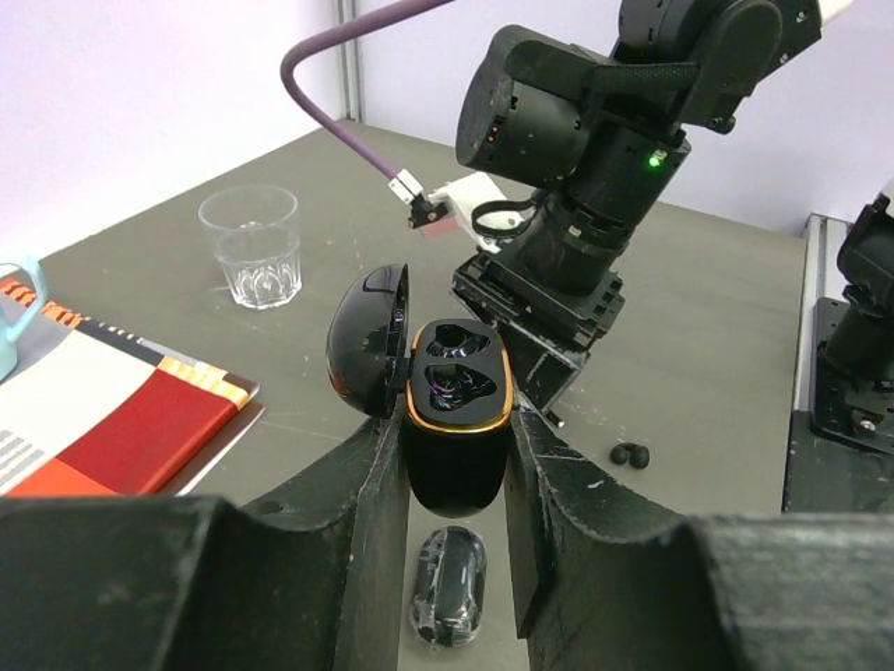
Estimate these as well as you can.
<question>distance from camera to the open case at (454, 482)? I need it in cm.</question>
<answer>roughly 11.8 centimeters</answer>
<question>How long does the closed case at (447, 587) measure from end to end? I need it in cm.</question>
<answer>roughly 6.4 centimeters</answer>
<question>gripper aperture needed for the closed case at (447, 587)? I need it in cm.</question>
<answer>roughly 3.9 centimeters</answer>
